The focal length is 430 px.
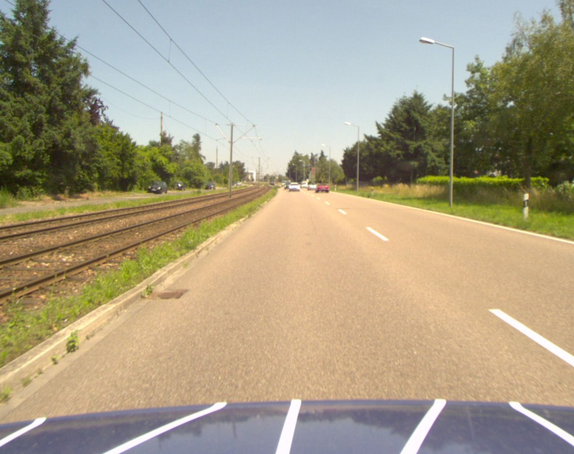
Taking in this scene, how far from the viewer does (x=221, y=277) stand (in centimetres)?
778

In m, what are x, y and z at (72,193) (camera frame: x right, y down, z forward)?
(-16.67, -2.69, 33.47)

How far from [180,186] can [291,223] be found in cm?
5320

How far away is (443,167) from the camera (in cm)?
5908

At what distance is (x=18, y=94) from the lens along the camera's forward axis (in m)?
29.9

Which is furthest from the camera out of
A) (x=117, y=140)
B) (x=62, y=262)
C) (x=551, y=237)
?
(x=117, y=140)

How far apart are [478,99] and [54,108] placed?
28969mm

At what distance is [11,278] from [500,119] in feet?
78.4

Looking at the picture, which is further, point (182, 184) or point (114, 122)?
point (182, 184)

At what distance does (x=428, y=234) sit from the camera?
12.9 metres

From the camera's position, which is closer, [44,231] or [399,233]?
[399,233]

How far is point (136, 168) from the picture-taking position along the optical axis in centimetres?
4528

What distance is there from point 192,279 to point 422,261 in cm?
451

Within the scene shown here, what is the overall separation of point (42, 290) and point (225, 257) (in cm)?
403

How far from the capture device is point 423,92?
62.4 metres

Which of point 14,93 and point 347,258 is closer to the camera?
point 347,258

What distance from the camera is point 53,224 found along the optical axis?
15.5 metres

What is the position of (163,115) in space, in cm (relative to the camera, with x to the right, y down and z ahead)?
(-1816, -1666, 6206)

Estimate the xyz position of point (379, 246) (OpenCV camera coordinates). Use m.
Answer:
(2.32, 0.45, 10.67)

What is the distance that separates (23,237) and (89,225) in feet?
8.19

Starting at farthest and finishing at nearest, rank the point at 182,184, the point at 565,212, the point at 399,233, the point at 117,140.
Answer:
the point at 182,184, the point at 117,140, the point at 565,212, the point at 399,233

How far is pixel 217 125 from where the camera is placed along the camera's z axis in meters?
41.8

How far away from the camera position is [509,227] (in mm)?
13757
